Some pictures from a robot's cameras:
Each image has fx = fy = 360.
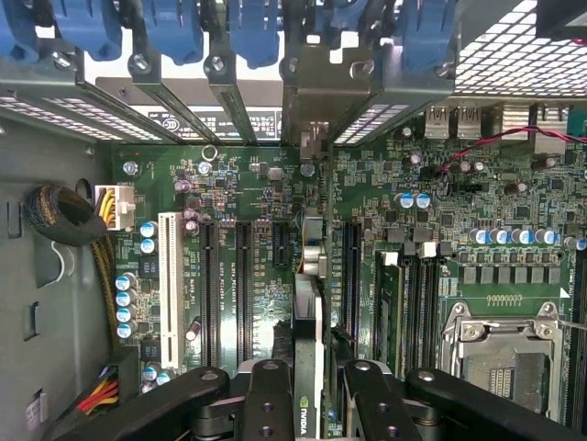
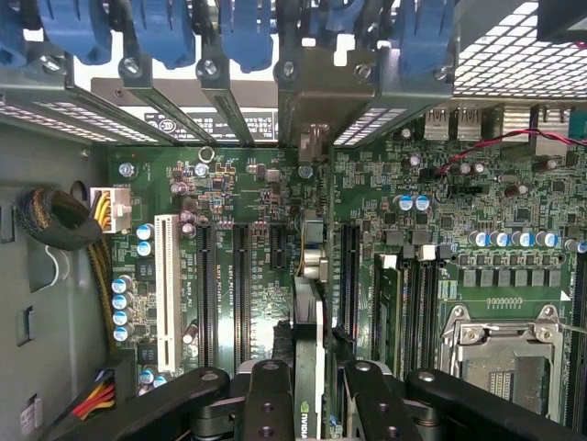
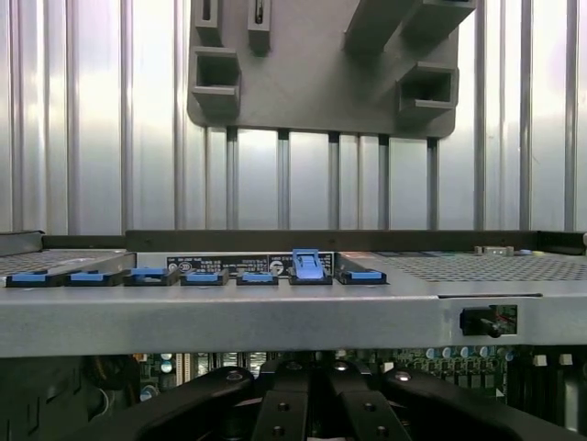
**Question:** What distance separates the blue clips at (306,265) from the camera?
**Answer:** Estimated at 14.6cm.

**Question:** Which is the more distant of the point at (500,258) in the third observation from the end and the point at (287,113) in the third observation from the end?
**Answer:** The farther one is the point at (500,258) in the third observation from the end.

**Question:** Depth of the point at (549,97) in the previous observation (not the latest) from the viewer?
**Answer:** I'd say 16.9cm.

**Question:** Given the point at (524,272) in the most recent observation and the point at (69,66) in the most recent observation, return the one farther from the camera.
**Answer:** The point at (69,66) in the most recent observation is further away.

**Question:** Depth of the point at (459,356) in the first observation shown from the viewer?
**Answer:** About 21.5cm.

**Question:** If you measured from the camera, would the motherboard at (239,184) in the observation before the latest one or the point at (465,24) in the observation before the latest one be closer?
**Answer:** The point at (465,24) in the observation before the latest one is in front.

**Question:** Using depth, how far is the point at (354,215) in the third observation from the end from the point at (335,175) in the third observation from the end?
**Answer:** Best guess: 2.6cm.

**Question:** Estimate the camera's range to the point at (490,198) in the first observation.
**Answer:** The point at (490,198) in the first observation sits about 21.2cm away.

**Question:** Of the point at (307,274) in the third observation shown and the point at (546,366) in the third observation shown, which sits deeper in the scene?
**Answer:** My answer is the point at (546,366) in the third observation shown.

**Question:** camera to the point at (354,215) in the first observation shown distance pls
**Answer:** About 21.0cm from the camera.

